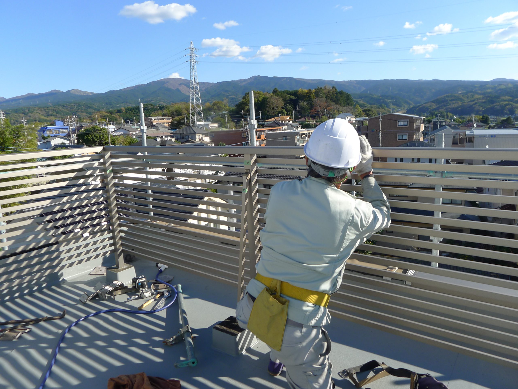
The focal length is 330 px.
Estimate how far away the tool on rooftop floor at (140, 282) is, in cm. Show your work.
Endpoints: (132, 282), (146, 282)
Physical span ≈ 15.4 cm
Apparent span = 146 − 132 = 14 px
Depth = focal length × physical span ÷ apparent span = 330 × 15.4 ÷ 14 = 363.0 cm
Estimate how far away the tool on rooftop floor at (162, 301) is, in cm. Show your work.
Endpoints: (169, 289), (156, 309)
Physical span ≈ 22.4 cm
Apparent span = √((169 − 156)² + (309 − 289)²) = 24 px
Depth = focal length × physical span ÷ apparent span = 330 × 22.4 ÷ 24 = 308.0 cm
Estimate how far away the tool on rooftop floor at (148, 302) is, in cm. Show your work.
Endpoints: (138, 309), (161, 293)
Physical span ≈ 28.1 cm
Apparent span = √((161 − 138)² + (309 − 293)²) = 28 px
Depth = focal length × physical span ÷ apparent span = 330 × 28.1 ÷ 28 = 331.2 cm
